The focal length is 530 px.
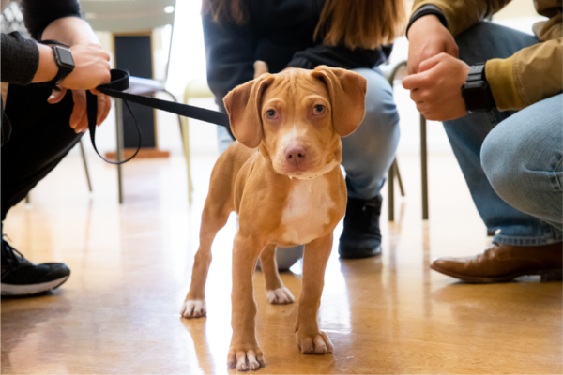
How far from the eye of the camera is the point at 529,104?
132 centimetres

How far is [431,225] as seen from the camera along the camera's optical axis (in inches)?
101

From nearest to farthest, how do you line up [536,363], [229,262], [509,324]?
[536,363] → [509,324] → [229,262]

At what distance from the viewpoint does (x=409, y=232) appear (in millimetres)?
2426

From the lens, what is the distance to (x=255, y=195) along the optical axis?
1087 mm

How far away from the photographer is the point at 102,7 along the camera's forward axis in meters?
3.71

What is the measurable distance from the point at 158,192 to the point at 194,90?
929mm

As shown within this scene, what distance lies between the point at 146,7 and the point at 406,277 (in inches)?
114

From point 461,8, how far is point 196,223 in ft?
5.72

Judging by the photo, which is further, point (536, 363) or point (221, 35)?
point (221, 35)

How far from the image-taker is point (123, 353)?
1.14m

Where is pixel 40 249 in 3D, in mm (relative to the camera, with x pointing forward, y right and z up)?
(2260, -1034, -268)

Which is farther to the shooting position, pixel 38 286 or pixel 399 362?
pixel 38 286

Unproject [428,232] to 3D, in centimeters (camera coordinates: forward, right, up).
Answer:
(241, 67, -20)

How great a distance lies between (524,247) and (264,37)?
3.91ft

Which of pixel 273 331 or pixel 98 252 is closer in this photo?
pixel 273 331

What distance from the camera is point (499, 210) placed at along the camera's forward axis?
1610mm

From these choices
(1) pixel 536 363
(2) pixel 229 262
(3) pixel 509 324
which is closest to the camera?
(1) pixel 536 363

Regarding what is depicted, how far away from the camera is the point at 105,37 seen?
24.5 ft

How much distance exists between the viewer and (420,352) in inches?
43.1

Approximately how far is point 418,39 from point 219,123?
621 millimetres

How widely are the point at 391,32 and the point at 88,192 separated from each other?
10.1 ft

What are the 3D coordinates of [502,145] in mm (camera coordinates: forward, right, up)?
(1202, 505, 95)
